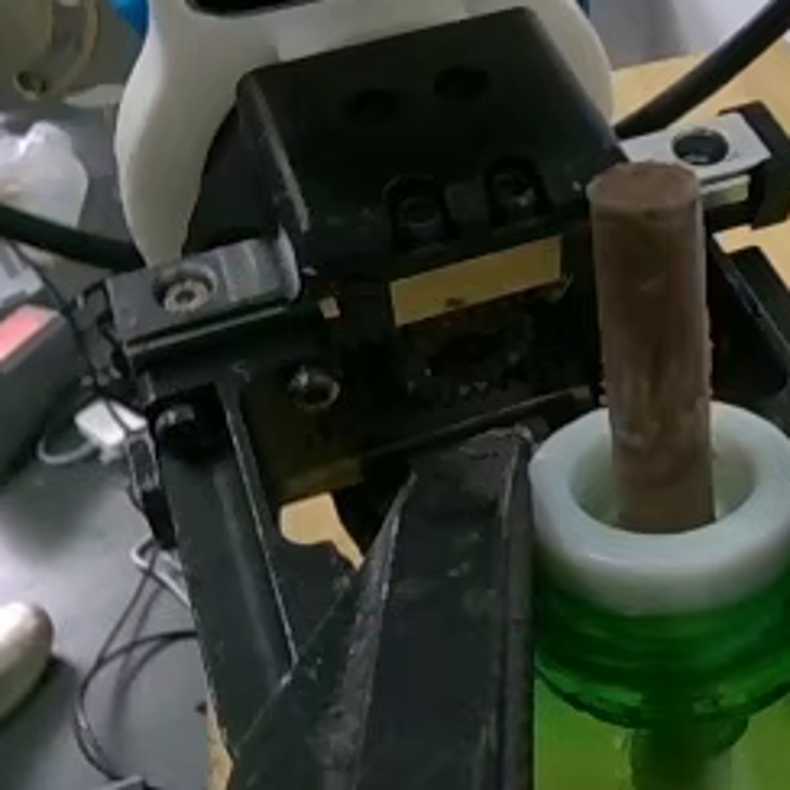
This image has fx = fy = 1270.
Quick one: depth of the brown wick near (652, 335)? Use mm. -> It's roughly 89 mm from the lens.
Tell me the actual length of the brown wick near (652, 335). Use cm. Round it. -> Best guess, 3 cm.
